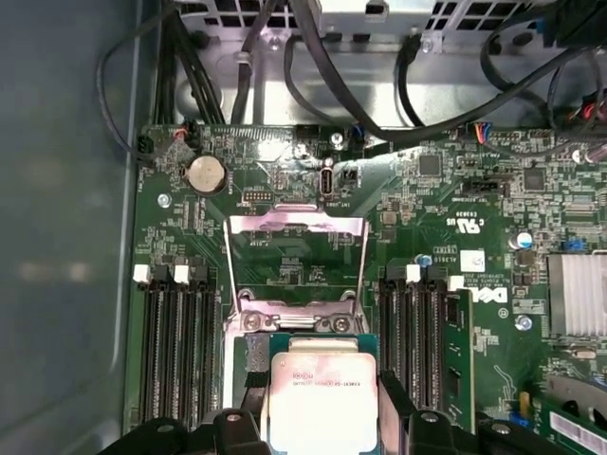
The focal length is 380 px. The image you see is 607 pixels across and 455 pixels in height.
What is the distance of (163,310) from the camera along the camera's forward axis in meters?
0.197

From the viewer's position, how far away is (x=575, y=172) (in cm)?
20.7

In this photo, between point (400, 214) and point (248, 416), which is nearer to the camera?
point (248, 416)

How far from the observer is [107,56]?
0.574 feet

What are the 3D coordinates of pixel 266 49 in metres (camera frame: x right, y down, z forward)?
(-0.021, -0.111, 0.230)

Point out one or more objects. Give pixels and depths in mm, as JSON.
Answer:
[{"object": "chip", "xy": [323, 388], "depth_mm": 148}]

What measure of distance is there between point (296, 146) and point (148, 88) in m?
0.098

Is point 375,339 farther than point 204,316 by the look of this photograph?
No

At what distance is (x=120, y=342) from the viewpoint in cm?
19.5

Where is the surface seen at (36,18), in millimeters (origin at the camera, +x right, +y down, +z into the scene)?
(-95, -77, 134)

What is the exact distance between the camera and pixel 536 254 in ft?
0.664

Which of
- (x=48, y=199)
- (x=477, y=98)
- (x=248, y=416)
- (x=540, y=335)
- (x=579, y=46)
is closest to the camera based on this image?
(x=248, y=416)

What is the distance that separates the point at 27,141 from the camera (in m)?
0.130

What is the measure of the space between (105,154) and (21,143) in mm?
55

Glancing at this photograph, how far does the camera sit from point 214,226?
0.675ft

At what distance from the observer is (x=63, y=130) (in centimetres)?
14.9

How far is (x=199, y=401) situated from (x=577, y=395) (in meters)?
0.174

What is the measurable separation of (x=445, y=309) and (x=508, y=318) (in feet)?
0.126
